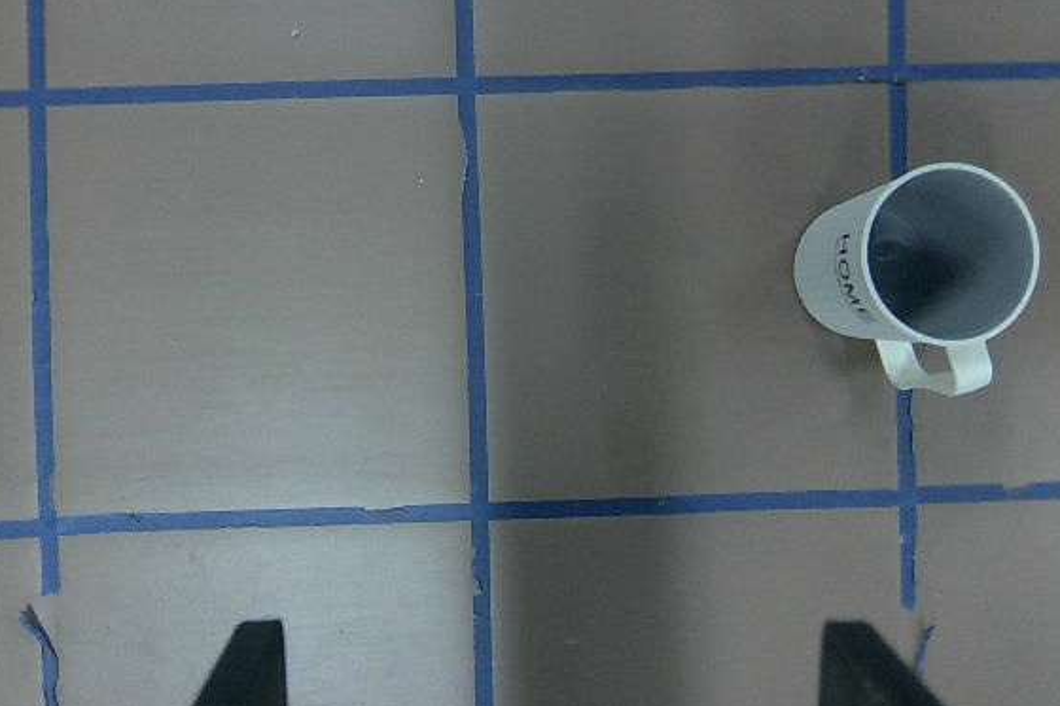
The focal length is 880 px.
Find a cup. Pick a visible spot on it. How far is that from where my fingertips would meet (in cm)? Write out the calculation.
Where the fingertips would meet: at (546, 642), depth ≈ 16.0 cm
Cup: at (930, 258), depth ≈ 47.6 cm
Forward = object depth - fingertip depth = 47.6 - 16.0 = 31.6 cm
Right of the fingertips ≈ 23.3 cm
Down from the fingertips ≈ -9.5 cm
Straight-line distance = √(forward² + right² + down²) = √(31.6² + 23.3² + (-9.5)²) = 40.4 cm
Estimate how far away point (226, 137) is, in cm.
48.6
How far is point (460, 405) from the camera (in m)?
0.49
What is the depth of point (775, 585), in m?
0.49
